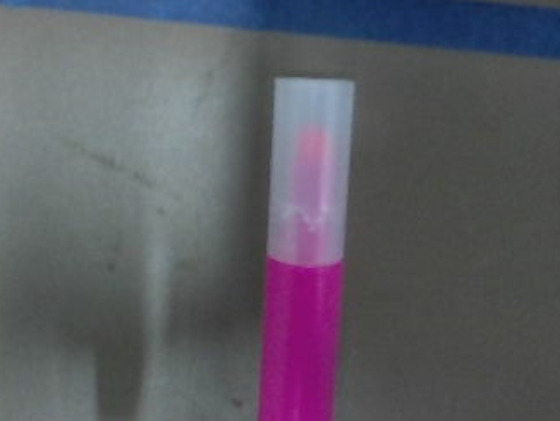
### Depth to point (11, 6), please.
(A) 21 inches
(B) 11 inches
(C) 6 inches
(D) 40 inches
(C) 6 inches

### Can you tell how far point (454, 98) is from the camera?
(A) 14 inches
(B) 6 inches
(B) 6 inches

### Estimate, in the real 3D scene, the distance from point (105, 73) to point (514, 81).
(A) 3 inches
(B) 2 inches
(A) 3 inches

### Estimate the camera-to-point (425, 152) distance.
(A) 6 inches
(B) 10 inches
(A) 6 inches

